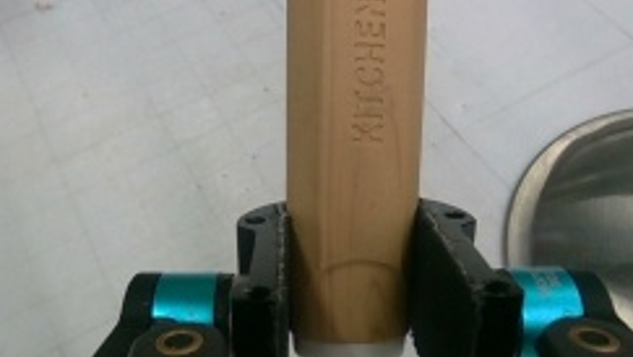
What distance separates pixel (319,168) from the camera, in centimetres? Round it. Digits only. 10
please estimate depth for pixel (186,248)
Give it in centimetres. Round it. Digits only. 21
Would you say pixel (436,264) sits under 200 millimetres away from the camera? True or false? true
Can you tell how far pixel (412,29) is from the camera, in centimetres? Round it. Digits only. 10
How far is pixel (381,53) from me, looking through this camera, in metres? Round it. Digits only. 0.10
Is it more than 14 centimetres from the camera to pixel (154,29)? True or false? true
